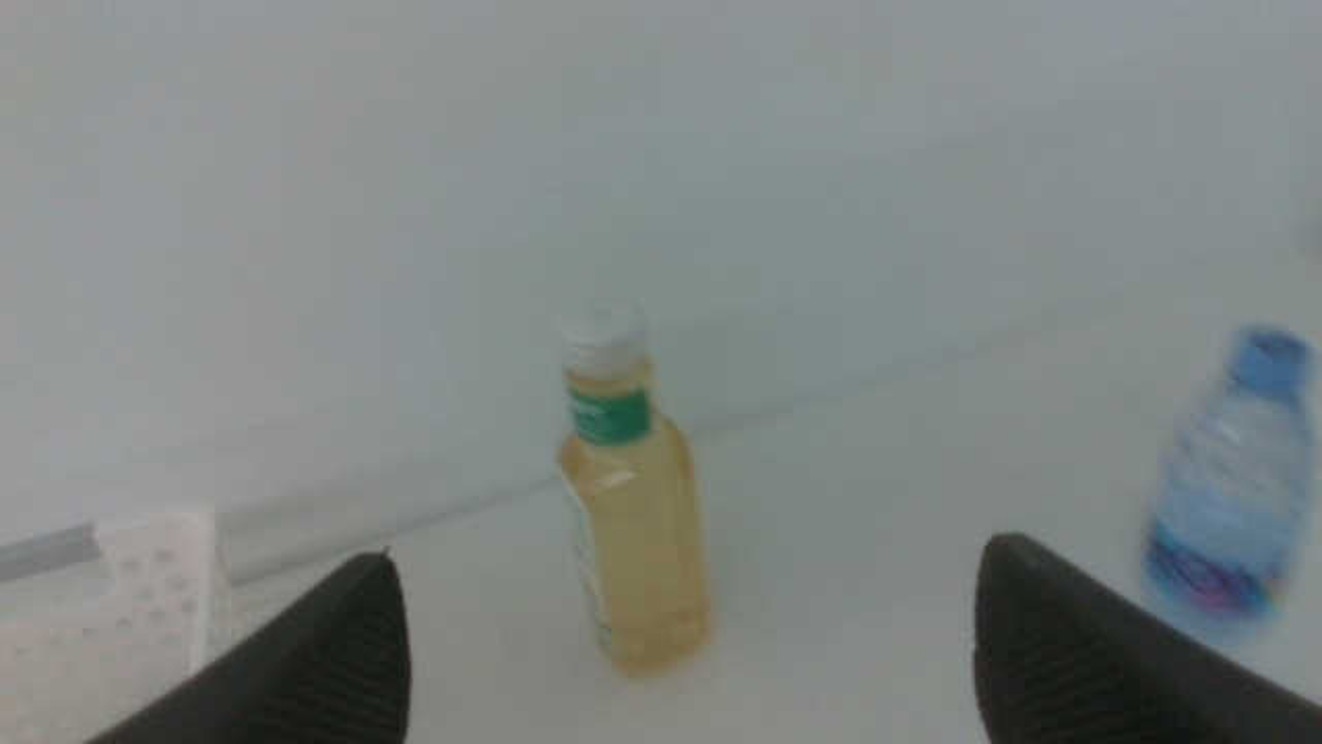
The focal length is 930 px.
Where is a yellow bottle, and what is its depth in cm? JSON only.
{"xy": [628, 515], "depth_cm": 43.5}
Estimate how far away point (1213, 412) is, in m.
0.431
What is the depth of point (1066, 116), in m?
0.635
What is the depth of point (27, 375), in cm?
48.2
